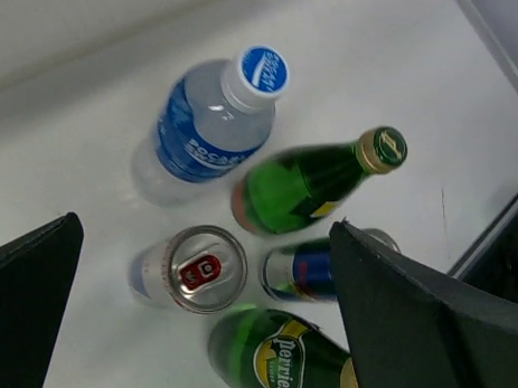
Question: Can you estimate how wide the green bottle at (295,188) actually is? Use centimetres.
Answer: It's about 5.0 centimetres across.

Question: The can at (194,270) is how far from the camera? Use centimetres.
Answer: It's 25.5 centimetres away.

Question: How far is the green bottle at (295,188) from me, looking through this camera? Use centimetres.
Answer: The depth is 32.0 centimetres.

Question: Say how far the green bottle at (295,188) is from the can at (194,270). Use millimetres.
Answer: About 106 millimetres.

